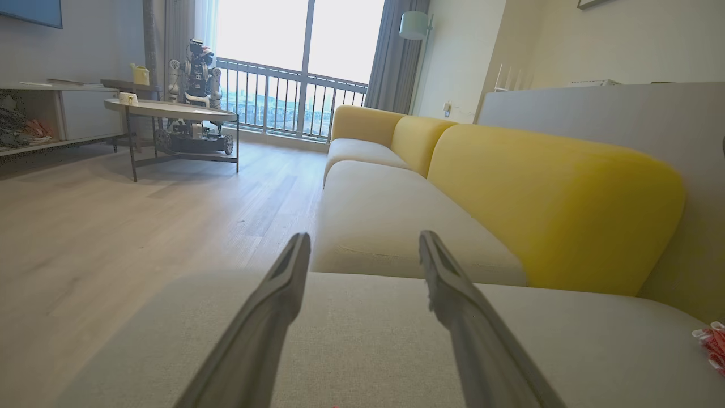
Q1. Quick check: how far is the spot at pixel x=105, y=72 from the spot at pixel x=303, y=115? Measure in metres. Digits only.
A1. 2.01

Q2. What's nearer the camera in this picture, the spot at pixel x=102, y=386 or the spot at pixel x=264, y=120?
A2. spot at pixel x=102, y=386

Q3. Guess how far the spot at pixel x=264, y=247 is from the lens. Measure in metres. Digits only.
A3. 1.25

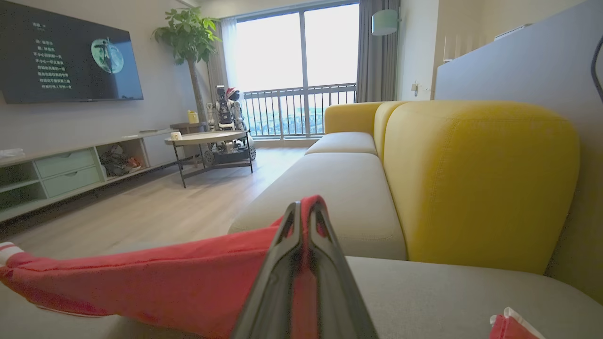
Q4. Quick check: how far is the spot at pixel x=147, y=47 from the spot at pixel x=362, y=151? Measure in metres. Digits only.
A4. 2.99

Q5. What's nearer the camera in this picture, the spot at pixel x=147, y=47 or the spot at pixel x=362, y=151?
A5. spot at pixel x=362, y=151

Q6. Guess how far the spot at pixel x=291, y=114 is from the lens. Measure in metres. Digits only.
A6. 3.97

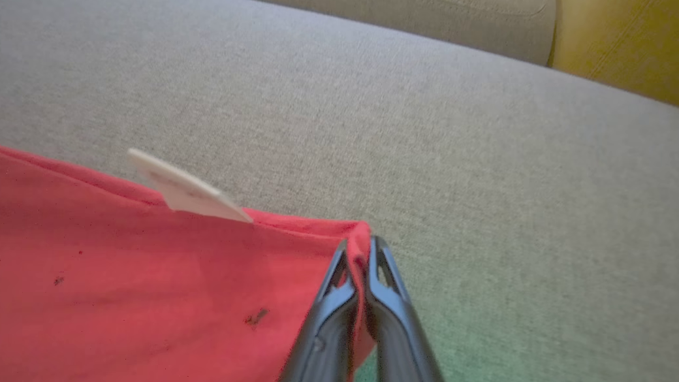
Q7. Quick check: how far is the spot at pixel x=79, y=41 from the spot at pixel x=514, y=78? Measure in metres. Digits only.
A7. 0.31

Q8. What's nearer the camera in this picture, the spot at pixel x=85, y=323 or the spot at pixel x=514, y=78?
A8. spot at pixel x=85, y=323

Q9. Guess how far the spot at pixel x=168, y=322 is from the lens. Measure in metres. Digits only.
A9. 0.12

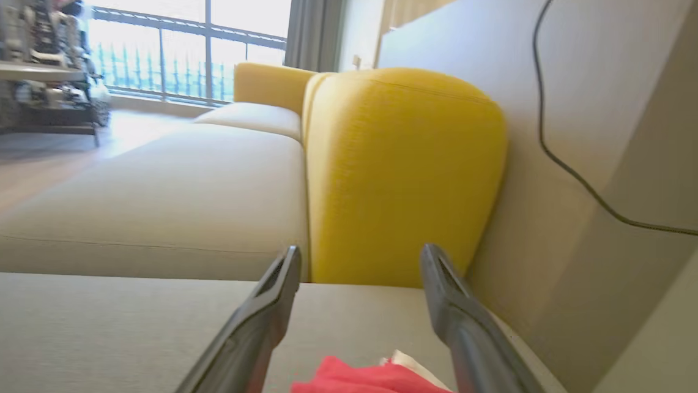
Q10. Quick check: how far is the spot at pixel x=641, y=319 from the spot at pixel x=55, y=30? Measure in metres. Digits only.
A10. 3.29

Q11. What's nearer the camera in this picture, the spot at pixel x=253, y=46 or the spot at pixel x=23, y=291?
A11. spot at pixel x=23, y=291

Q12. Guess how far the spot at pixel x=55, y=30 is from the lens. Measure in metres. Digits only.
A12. 2.09

